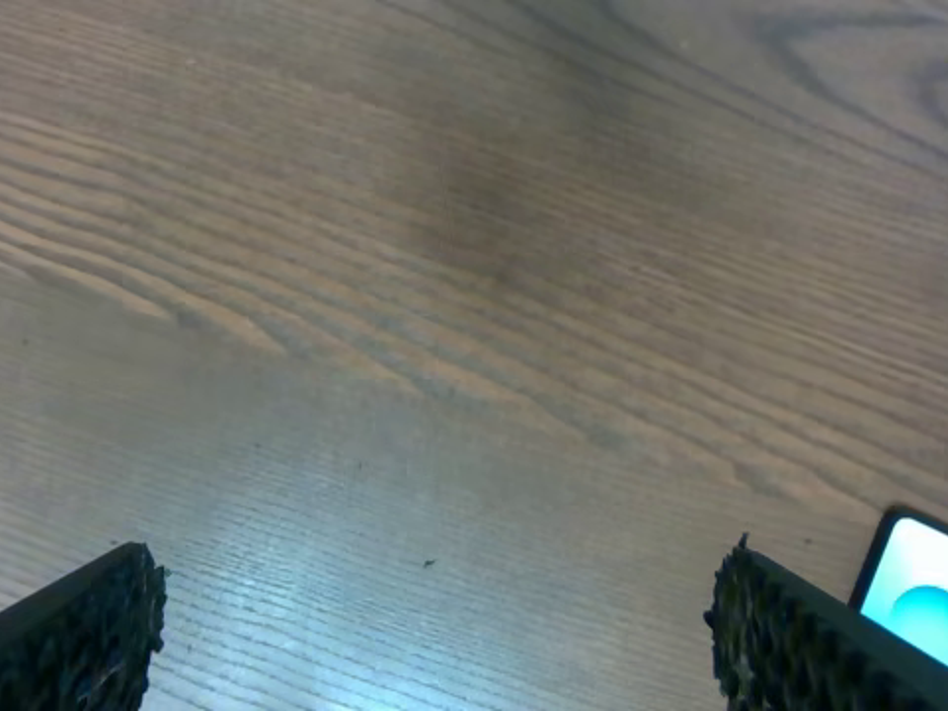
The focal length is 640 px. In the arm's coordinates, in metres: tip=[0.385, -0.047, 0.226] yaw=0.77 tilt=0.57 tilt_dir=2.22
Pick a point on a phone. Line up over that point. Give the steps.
Phone: pixel (941, 581)
Spot straight below the gripper: (406, 471)
Offset right in the picture ≈ 0.272 m
Offset up in the picture ≈ -0.055 m
Picture right, in the arm's axes = (cos(yaw), sin(yaw)) = (cos(0.77), sin(0.77)) = (0.718, 0.696)
Picture up, in the arm's axes = (-sin(yaw), cos(yaw)) = (-0.696, 0.718)
Move = offset right × picture right + offset up × picture up = 0.272 × (0.718, 0.696) + (-0.055) × (-0.696, 0.718) = (0.234, 0.150) m
Target = tip + move = (0.385, -0.047) + (0.234, 0.150) = (0.619, 0.103) m
Distance to move = √(0.234² + 0.150²) = 0.278 m
Lined up to begin with (within 0.02 m)? 0.278 ≥ 0.02, so no
